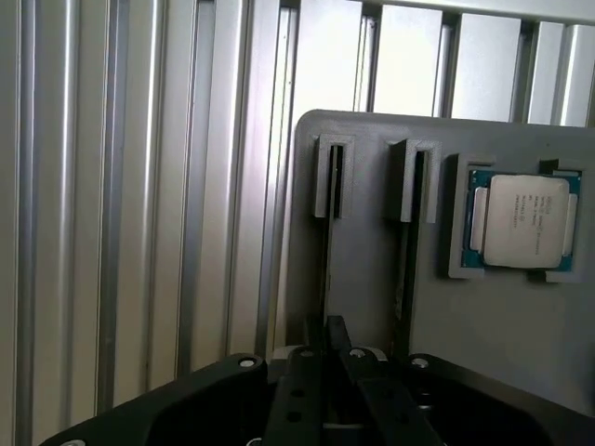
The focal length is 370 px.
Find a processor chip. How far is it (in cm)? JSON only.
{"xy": [527, 204], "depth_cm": 16.7}
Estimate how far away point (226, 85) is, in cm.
17.5
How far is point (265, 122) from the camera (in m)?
0.177
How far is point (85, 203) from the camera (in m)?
0.175
